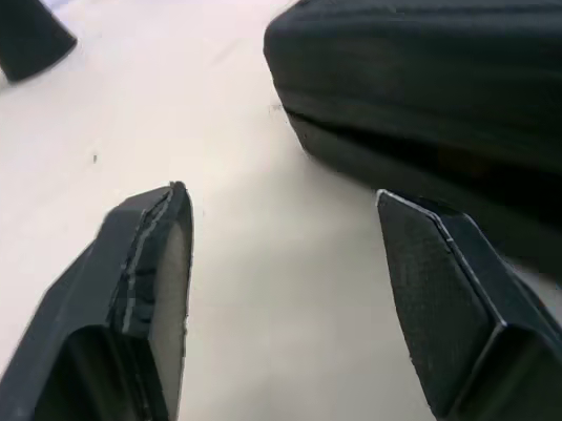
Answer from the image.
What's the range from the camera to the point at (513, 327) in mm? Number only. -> 57
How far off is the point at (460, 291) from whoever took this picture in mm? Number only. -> 64
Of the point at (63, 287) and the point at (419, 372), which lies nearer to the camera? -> point at (63, 287)
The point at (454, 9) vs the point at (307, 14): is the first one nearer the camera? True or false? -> true
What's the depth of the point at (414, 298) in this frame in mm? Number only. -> 81
